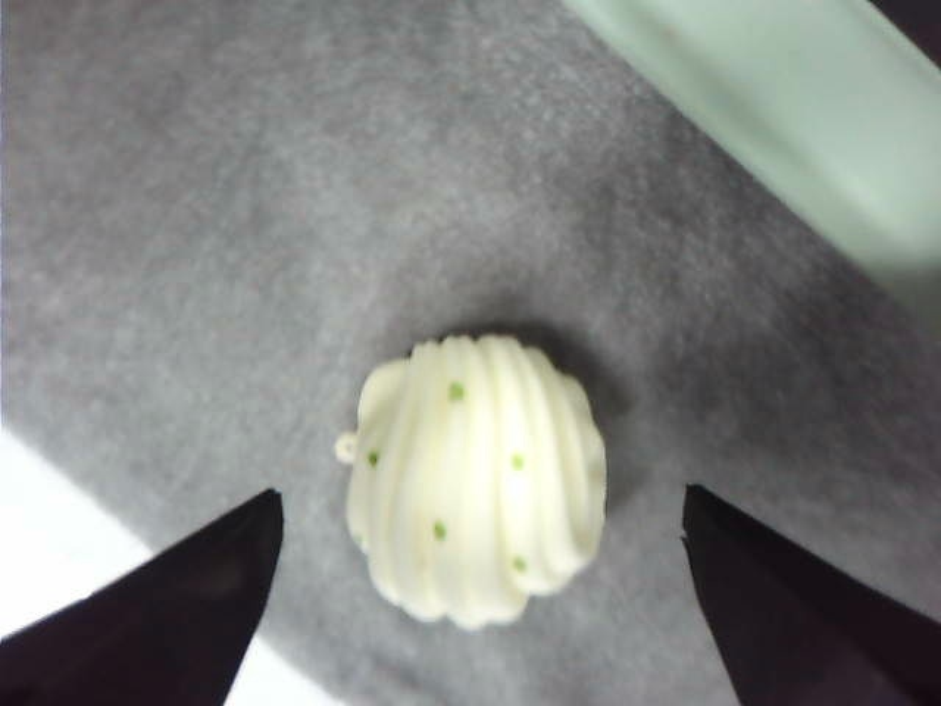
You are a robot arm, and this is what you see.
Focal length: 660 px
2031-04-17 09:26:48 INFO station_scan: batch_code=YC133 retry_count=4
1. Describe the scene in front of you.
A cream-coloured, ribbed object that looks like a twisted bun with green specks rests on a mottled grey surface. Dark gripper parts show at the lower edges of the view, and a bright white area is visible at the lower left.
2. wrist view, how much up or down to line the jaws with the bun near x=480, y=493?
0.2 inches up
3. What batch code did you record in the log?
The batch code recorded in the log is YC133.
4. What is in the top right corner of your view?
A smooth, pale green object, partly visible
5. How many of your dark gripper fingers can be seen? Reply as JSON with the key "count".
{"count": 2}
